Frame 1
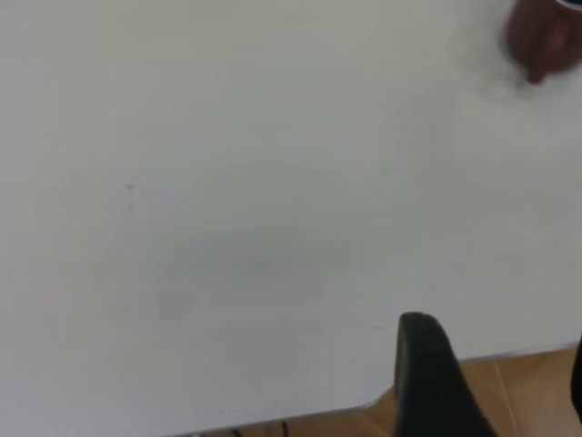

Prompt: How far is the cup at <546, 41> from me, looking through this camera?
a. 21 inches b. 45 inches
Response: a

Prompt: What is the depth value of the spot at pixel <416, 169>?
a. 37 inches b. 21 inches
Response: b

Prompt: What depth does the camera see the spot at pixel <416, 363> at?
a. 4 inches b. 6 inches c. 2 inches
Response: a

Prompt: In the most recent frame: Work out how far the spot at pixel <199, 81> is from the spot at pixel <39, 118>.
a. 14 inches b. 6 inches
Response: b

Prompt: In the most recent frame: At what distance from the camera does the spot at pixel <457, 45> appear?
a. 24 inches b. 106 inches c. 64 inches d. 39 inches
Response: a

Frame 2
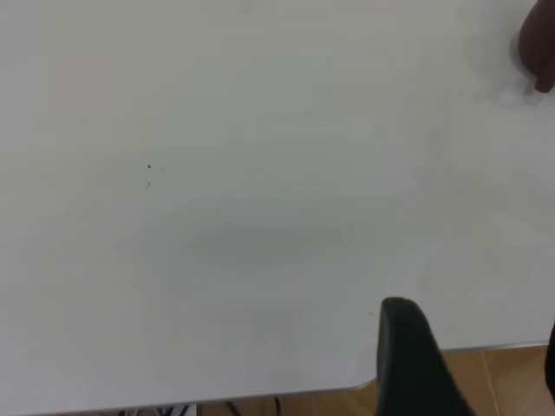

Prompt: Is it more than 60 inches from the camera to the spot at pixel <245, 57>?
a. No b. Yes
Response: a

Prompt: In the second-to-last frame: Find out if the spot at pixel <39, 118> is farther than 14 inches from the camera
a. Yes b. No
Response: a

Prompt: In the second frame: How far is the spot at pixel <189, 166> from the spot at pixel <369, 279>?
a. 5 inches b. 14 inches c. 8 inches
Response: c

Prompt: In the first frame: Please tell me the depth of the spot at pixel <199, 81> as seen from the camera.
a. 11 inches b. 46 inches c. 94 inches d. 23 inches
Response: d

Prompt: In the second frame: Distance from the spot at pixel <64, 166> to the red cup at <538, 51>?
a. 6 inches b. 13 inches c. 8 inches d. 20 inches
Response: d

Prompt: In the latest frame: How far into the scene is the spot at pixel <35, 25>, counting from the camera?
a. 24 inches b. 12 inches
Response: a

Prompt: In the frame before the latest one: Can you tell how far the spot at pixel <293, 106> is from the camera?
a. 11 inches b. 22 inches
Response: b

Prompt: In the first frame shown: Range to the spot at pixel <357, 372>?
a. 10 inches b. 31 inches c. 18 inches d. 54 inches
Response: c

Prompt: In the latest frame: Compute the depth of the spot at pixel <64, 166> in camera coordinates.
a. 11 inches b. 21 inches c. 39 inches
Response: b

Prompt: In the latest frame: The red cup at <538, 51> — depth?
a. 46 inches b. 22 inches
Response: b

